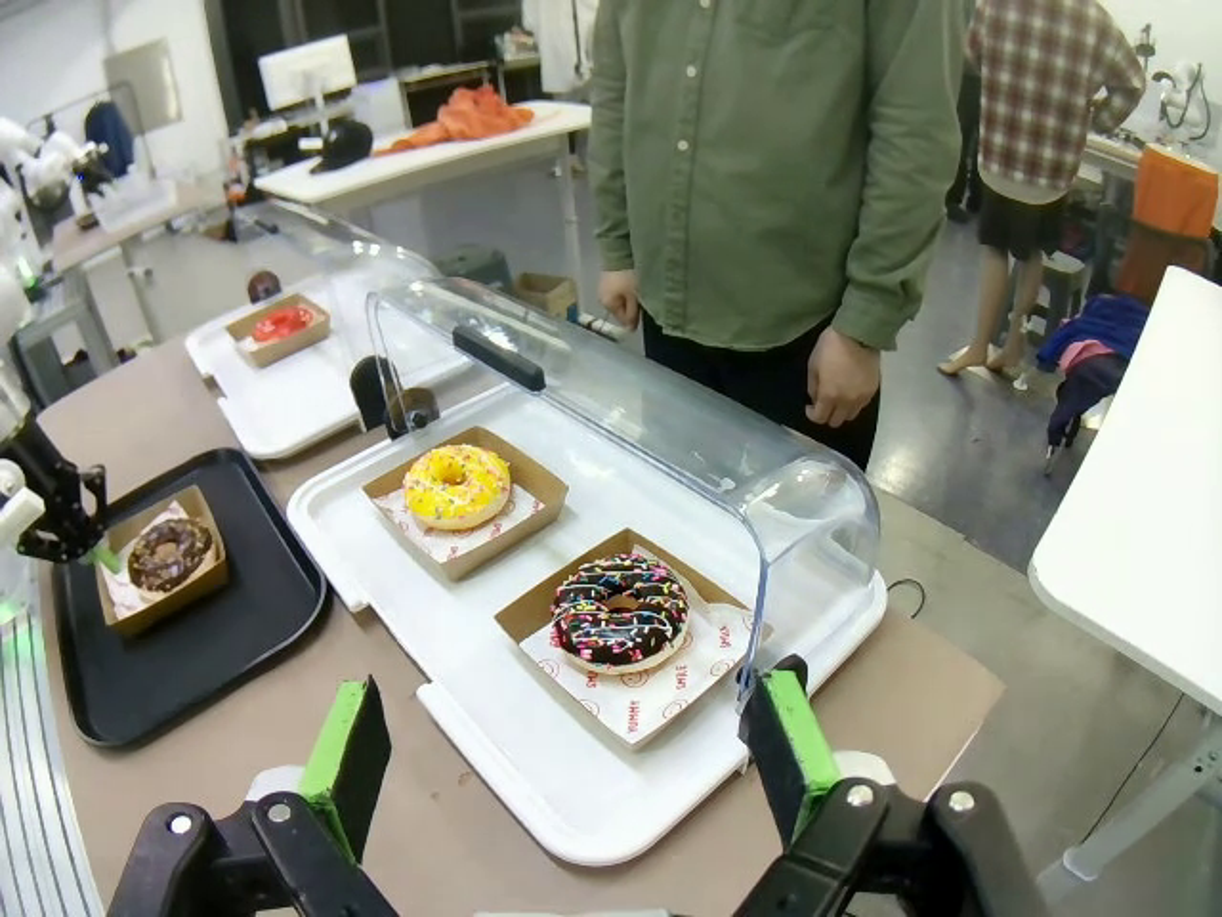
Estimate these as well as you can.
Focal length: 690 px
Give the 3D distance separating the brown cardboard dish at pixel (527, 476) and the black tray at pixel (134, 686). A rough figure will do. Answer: 16 inches
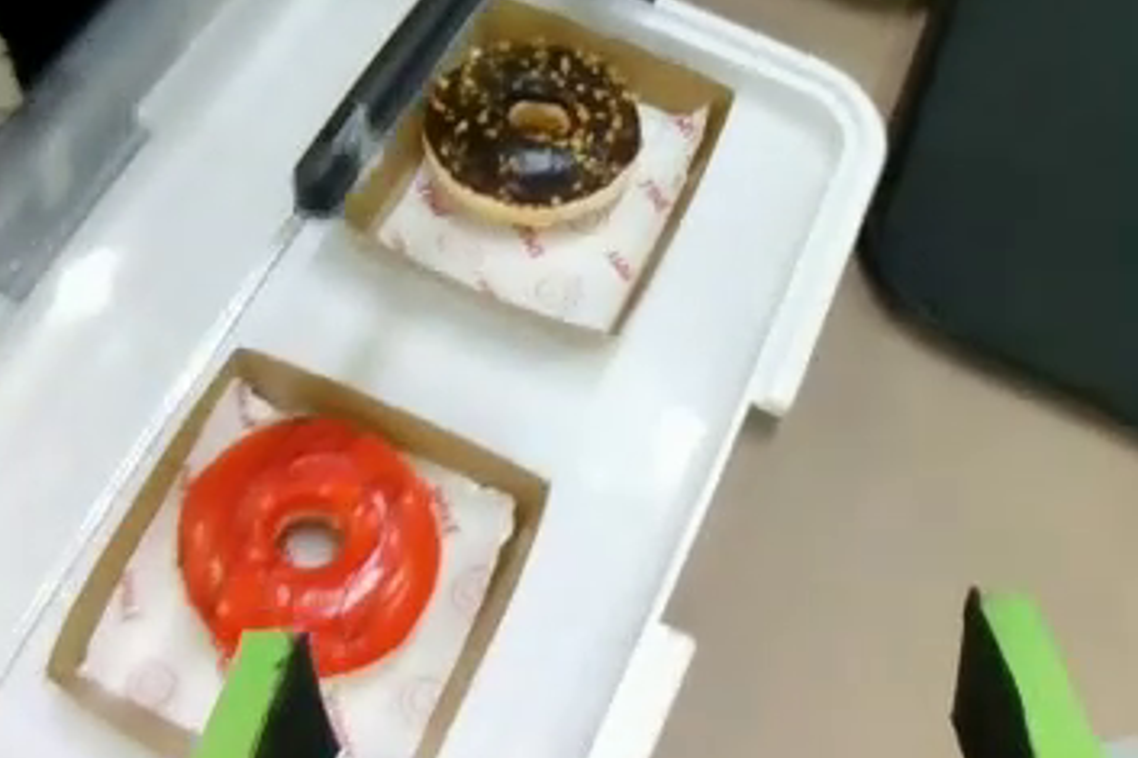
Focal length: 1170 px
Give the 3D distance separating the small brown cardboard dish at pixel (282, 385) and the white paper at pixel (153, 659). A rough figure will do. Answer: 4 inches
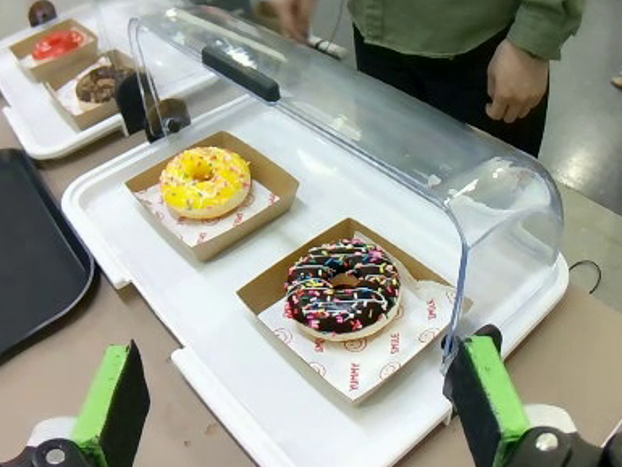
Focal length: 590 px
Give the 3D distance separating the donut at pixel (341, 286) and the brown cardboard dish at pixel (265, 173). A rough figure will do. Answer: 7 inches
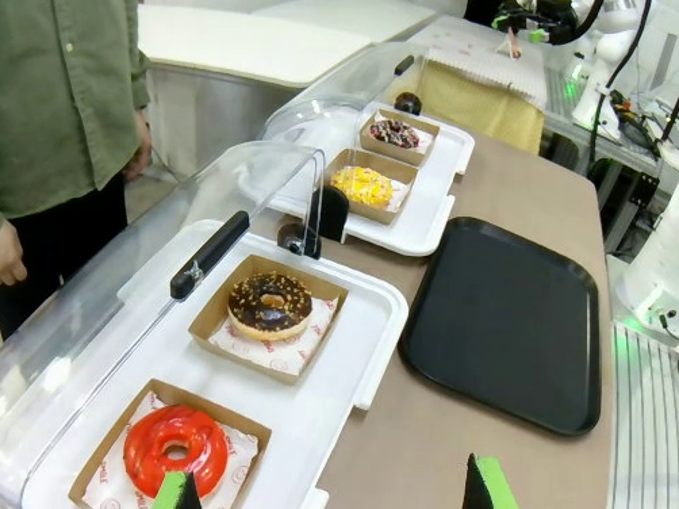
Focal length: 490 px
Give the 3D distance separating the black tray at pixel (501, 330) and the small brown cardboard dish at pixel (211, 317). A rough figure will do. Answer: 14 inches
